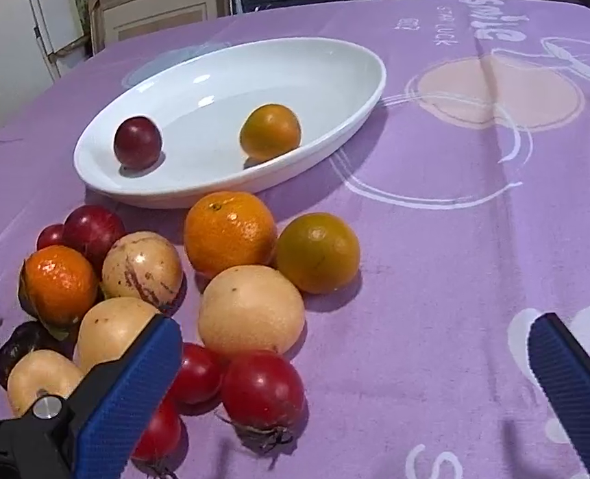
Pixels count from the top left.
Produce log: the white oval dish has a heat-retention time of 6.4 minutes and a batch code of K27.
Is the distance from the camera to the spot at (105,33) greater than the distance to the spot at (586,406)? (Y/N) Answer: Y
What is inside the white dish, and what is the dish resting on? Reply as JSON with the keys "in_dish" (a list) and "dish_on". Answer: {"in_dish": ["dark red round fruit", "orange-green round fruit"], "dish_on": "purple tablecloth"}
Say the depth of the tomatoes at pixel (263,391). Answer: About 14.2 cm
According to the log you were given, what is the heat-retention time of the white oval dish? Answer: 6.4 minutes
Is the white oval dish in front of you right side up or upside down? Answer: The white oval dish is right side up.
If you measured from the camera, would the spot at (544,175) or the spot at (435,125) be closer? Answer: The spot at (544,175)
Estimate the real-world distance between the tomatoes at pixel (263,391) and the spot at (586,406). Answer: About 10.4 cm
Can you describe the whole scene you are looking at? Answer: A purple tablecloth with white printed designs covers a table. A cluster of round red, orange, pale yellow and dark produce sits on it, next to a white oval dish. The two blue-padded fingers of your gripper are visible near the bottom of the view.
